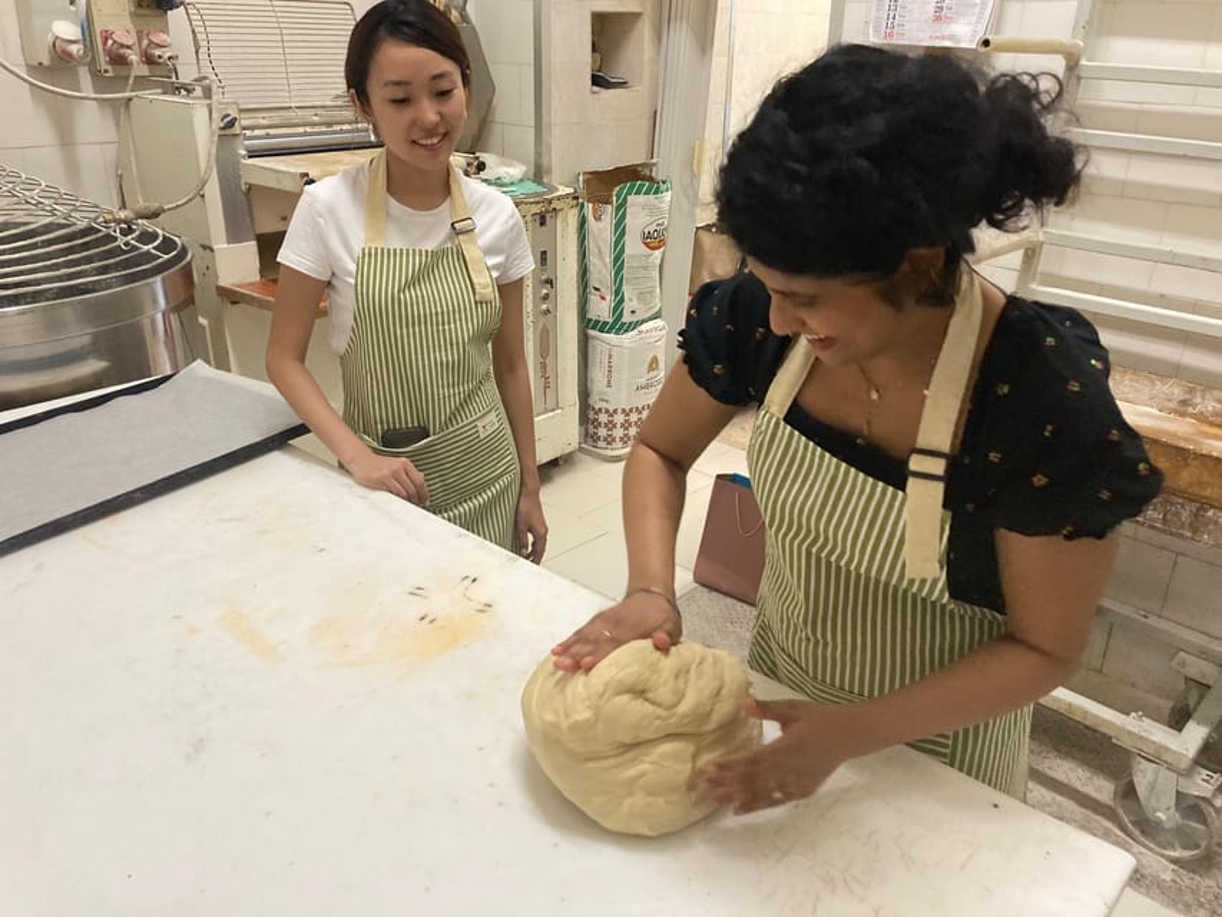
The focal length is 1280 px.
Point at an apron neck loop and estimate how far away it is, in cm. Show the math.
Position in the image: (927, 433)
Opposite edges: (910, 576), (964, 264)
Span in pixels = sqrt((964 - 910)^2 + (576 - 264)^2) = 317 px
True span: about 29.6 cm
Distance = focal length * true span / span in pixels = 1280 * 29.6 / 317 = 119.5 cm
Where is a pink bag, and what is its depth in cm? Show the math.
Position in the image: (732, 540)
Opposite edges: (731, 596), (732, 474)
Span in pixels = sqrt((732 - 731)^2 + (596 - 474)^2) = 122 px
True span: about 28.7 cm
Distance = focal length * true span / span in pixels = 1280 * 28.7 / 122 = 301.1 cm
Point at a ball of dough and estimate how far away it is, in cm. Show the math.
Position in the image: (639, 731)
Opposite edges: (533, 751), (757, 719)
Span in pixels = sqrt((757 - 533)^2 + (751 - 719)^2) = 226 px
True span: about 21.4 cm
Distance = focal length * true span / span in pixels = 1280 * 21.4 / 226 = 121.2 cm
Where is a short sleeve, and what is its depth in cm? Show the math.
Position in the image: (1069, 439)
Opposite edges: (1052, 307), (1080, 536)
Span in pixels = sqrt((1080 - 1052)^2 + (536 - 307)^2) = 231 px
True span: about 20.6 cm
Distance = focal length * true span / span in pixels = 1280 * 20.6 / 231 = 114.1 cm
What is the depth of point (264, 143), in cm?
279.4
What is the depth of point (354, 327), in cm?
189.9
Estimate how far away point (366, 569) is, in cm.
154.0
